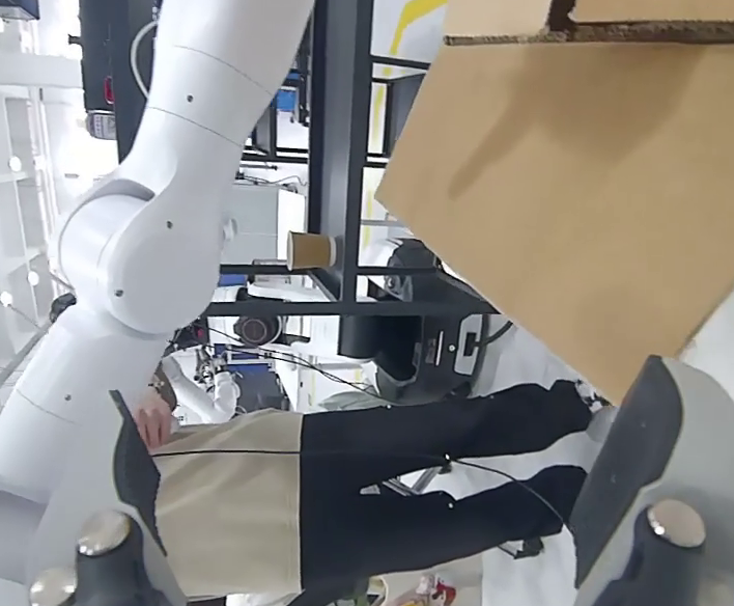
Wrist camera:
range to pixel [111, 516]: 8.0 cm
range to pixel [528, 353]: 148.5 cm
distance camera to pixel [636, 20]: 19.2 cm
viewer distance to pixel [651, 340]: 16.3 cm
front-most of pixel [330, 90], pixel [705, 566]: Pixel [705, 566]
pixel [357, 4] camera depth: 75.5 cm
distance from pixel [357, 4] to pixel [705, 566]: 83.6 cm
